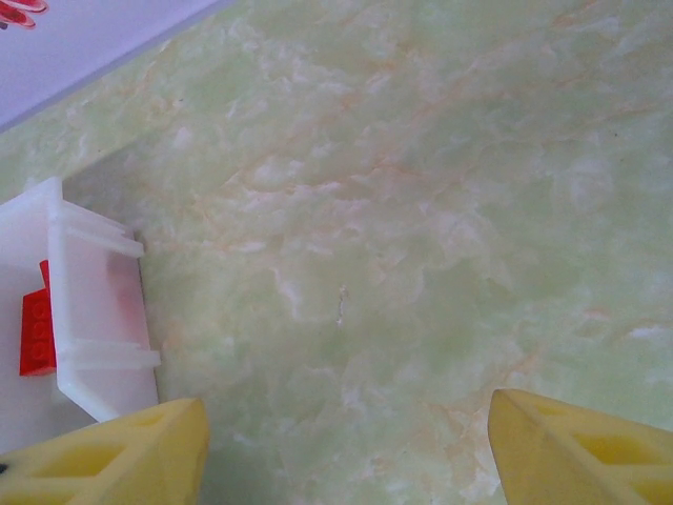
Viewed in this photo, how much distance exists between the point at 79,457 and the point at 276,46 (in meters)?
0.341

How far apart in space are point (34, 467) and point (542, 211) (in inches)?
9.77

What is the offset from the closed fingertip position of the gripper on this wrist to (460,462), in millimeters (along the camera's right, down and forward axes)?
(64, 77, 127)

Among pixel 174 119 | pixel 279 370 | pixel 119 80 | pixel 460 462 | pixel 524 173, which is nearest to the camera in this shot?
pixel 460 462

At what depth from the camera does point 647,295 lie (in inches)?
8.30

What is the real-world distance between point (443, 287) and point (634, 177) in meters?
0.122

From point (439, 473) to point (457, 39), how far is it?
279mm

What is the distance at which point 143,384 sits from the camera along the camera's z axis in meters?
0.281

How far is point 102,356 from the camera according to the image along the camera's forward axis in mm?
249

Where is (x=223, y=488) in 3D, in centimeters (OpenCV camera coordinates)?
(-7.4, 15.1, 26.0)

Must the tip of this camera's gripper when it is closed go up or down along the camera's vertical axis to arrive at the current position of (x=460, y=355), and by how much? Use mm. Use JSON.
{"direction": "down", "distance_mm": 22}

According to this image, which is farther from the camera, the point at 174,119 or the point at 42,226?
the point at 174,119

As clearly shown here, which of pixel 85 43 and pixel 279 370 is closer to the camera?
pixel 279 370

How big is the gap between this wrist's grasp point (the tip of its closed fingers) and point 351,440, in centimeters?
16.7

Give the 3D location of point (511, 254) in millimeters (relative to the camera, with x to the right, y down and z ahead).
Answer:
(101, 1, 239)

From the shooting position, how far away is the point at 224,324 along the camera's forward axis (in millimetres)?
290

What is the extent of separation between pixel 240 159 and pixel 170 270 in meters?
0.103

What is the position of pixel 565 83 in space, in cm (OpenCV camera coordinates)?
(14.1, -10.6, 25.3)

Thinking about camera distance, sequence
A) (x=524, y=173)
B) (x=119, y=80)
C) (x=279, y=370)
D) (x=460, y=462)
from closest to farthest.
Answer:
(x=460, y=462)
(x=524, y=173)
(x=279, y=370)
(x=119, y=80)

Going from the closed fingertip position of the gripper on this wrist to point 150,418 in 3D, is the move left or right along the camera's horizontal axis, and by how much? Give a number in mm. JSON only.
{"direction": "left", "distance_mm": 39}

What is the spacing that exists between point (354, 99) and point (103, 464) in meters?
0.280

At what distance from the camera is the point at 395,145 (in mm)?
281

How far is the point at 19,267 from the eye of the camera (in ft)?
1.081

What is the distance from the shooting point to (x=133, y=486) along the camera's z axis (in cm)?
6.3

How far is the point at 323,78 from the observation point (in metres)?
0.316

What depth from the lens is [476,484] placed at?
21.5 cm

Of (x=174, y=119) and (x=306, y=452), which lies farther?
(x=174, y=119)
